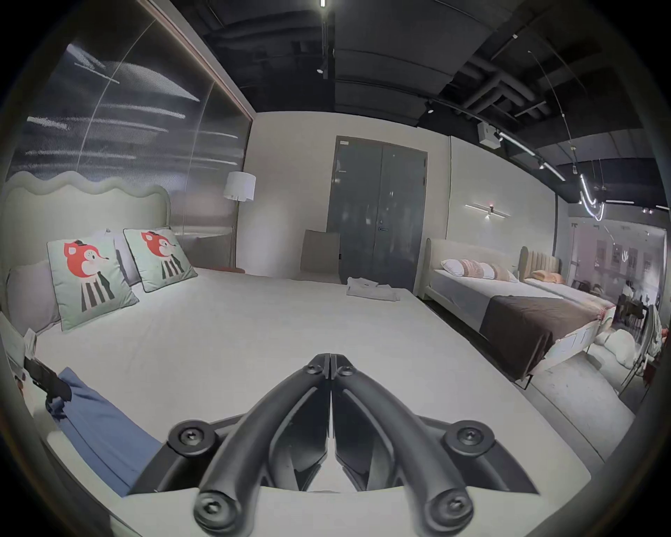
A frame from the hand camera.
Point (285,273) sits 2.89m from the camera.
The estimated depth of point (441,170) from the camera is 2.68m.
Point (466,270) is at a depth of 2.34m.
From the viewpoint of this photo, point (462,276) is 2.31m away.
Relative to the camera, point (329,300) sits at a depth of 1.00m.
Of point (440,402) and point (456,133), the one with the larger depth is point (456,133).
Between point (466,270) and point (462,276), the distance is 0.13m.
